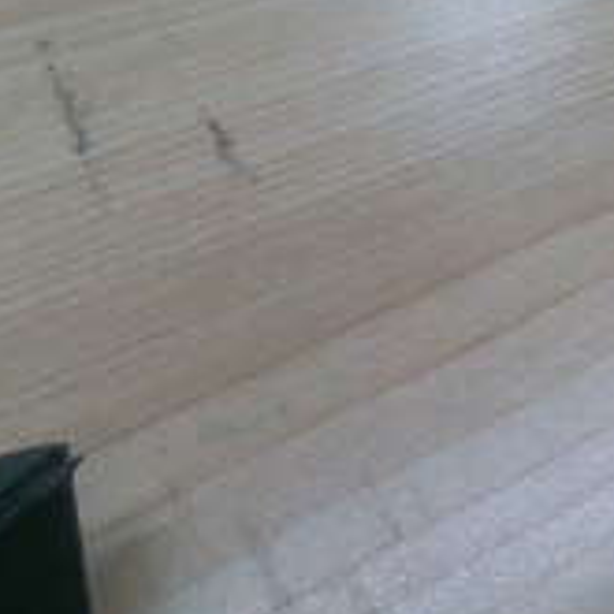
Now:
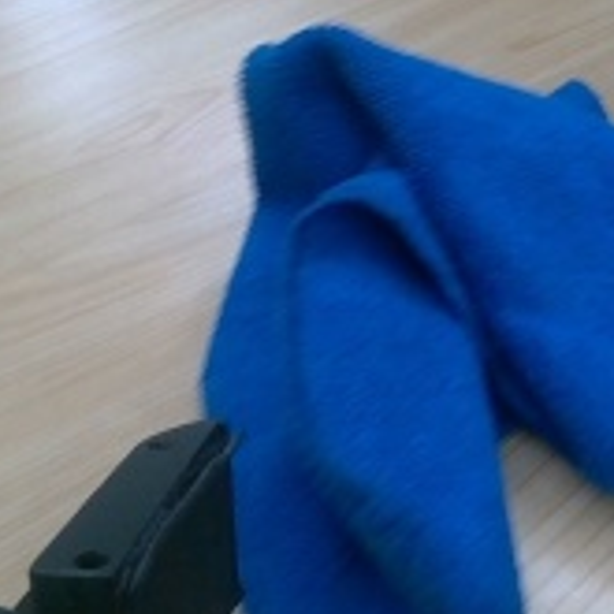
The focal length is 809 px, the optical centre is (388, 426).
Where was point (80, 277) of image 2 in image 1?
out of view
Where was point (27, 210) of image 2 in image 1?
out of view
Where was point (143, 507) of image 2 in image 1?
on the gripper
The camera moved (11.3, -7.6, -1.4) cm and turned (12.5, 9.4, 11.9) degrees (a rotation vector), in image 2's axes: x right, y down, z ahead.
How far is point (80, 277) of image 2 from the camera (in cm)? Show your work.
Match in image 1: out of view, so can't triangulate
Depth by eye ≈ 23.5 cm
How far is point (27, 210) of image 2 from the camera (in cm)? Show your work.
Match in image 1: out of view, so can't triangulate
Depth by eye ≈ 25.5 cm
